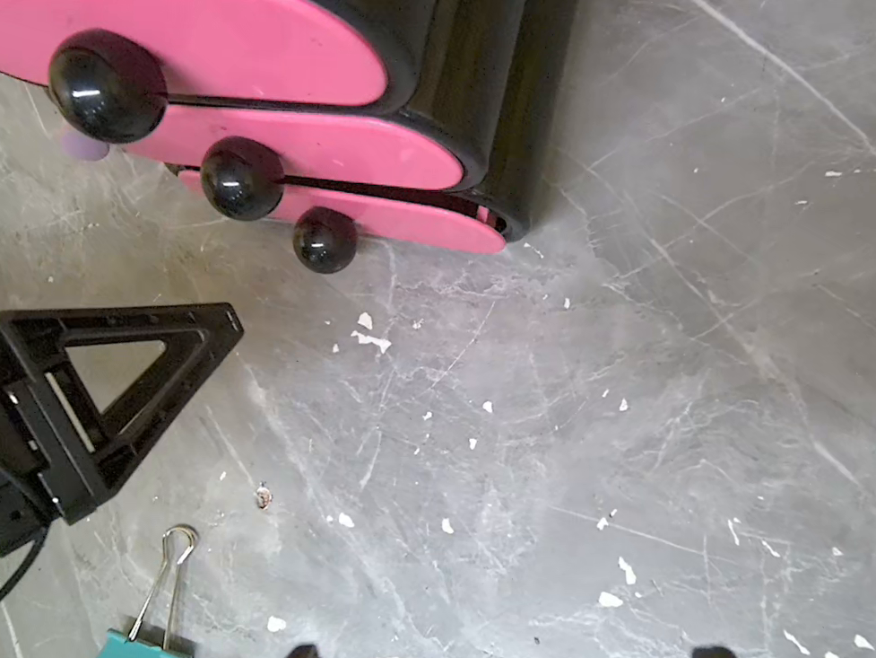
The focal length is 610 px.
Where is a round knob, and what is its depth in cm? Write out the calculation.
Pixel: (108, 77)
Opposite edges: (84, 134), (131, 41)
Size in the image = sqrt((131 - 84)**2 + (134 - 41)**2) = 104 px
Physical size ~ 3.0 cm
Distance from the camera = focal length * physical size / size in the image = 610 * 3.0 / 104 = 17.6 cm
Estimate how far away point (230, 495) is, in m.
0.328
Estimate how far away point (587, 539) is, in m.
0.270
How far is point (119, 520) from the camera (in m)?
0.346
